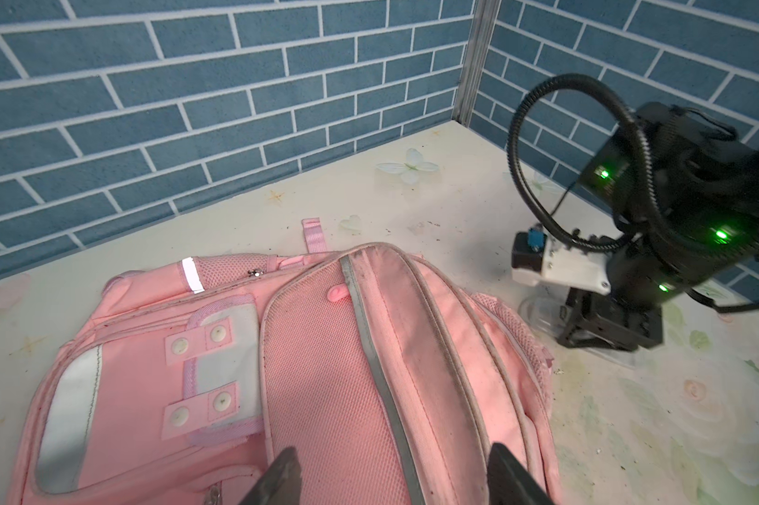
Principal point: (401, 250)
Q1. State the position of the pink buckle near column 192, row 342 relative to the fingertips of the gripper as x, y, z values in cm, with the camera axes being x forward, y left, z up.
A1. 19.0, 18.1, -0.3

